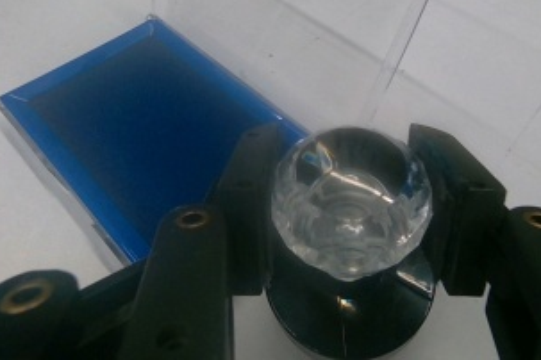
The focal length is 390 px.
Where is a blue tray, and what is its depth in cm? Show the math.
Pixel: (134, 116)
Endpoints: (64, 182), (219, 65)
Apparent size = √((219 − 64)² + (182 − 65)²) = 194 px
Physical size ≈ 8.4 cm
Distance = focal length × physical size ÷ apparent size = 390 × 8.4 ÷ 194 = 16.9 cm
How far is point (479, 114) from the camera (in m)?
0.196
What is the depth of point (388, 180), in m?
0.085
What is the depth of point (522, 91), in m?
0.207
